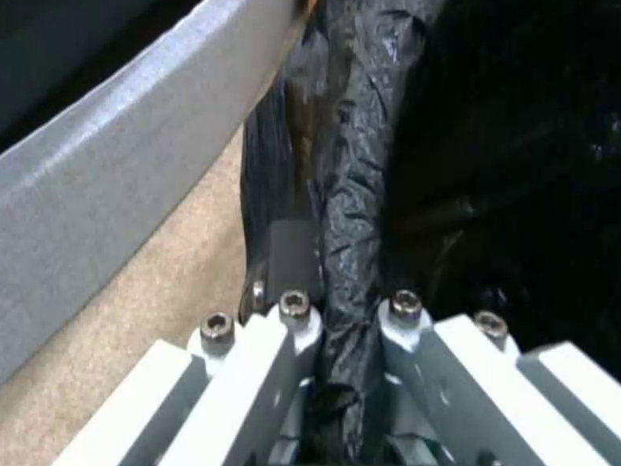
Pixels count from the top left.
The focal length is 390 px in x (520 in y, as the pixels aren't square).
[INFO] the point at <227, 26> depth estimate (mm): 564
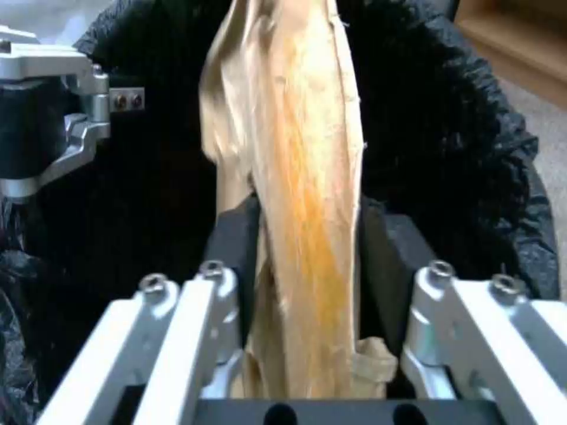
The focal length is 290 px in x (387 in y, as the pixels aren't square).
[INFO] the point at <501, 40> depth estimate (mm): 880
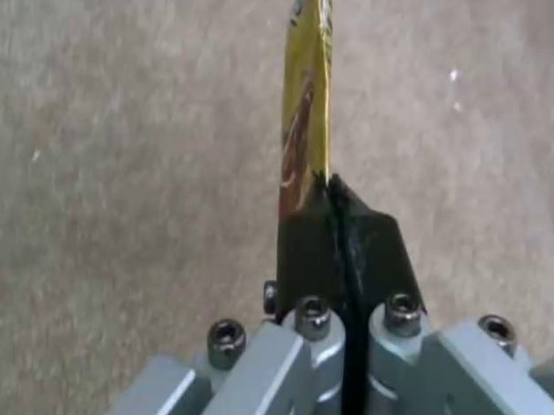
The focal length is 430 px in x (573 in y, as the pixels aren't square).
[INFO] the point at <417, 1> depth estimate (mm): 458
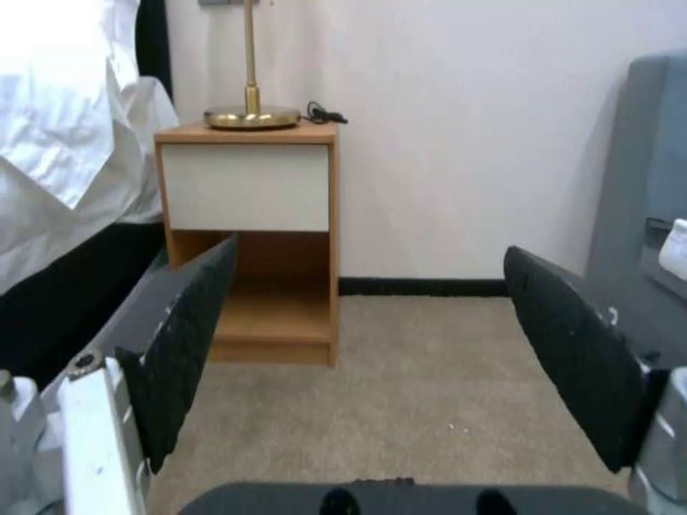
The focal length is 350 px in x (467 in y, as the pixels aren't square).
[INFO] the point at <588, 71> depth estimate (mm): 1011
